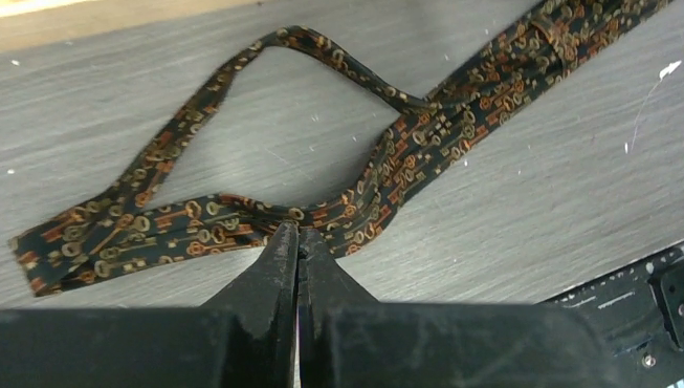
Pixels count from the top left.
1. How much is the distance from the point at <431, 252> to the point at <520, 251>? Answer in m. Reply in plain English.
That's roughly 0.079 m.
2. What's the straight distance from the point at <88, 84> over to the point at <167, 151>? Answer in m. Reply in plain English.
About 0.070 m apart.
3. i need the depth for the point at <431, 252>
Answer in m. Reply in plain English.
That's 0.360 m.
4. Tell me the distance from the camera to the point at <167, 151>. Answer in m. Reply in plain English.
I'd estimate 0.300 m.
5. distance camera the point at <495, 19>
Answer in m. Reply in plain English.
The point at <495, 19> sits about 0.385 m away.
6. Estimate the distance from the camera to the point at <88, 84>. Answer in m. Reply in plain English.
That's 0.291 m.
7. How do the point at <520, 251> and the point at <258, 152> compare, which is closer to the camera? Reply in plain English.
Going with the point at <258, 152>.
